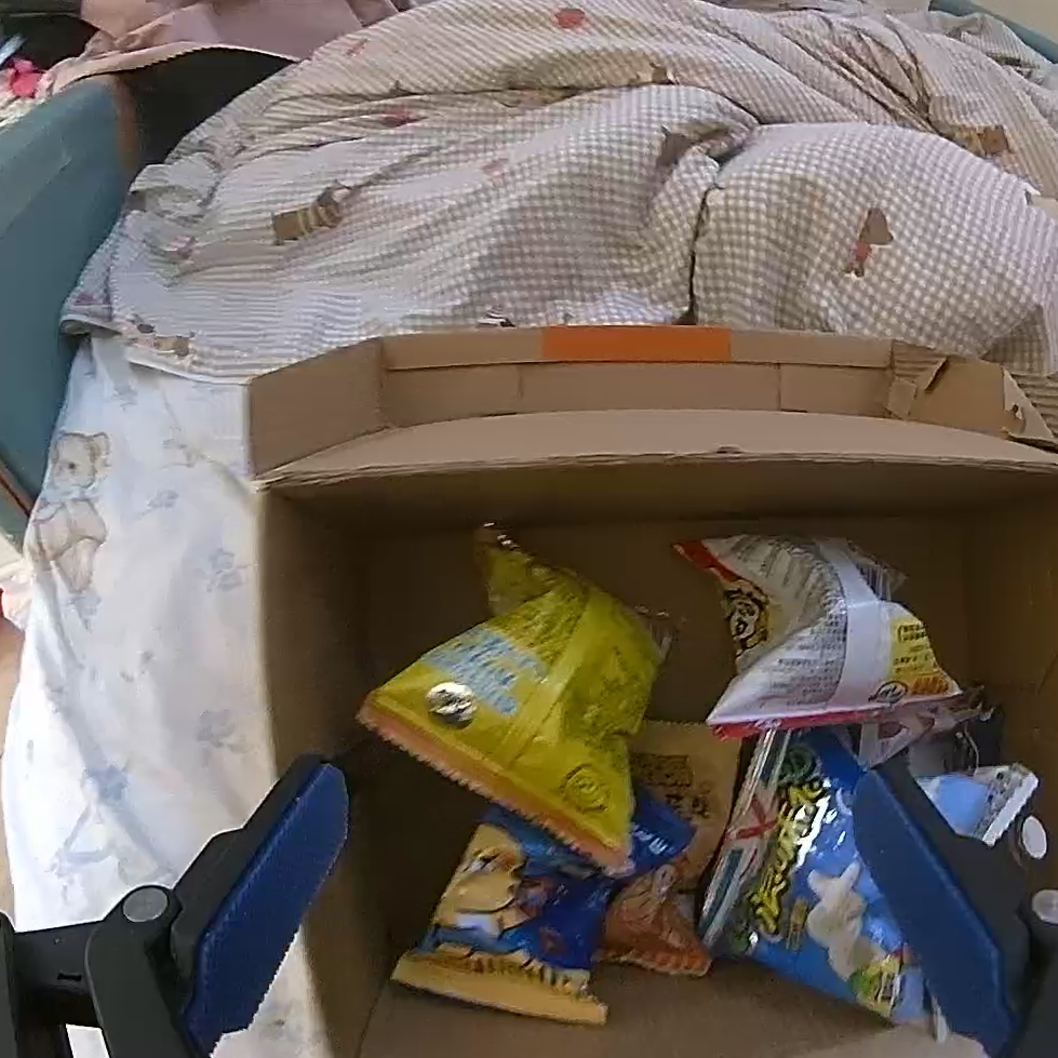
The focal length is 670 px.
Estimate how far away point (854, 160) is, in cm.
33.9
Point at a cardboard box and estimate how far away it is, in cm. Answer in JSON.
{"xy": [602, 457], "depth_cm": 16.8}
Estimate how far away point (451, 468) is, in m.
0.165
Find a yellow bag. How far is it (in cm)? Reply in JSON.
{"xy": [524, 707], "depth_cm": 18.9}
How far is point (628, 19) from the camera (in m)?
0.397
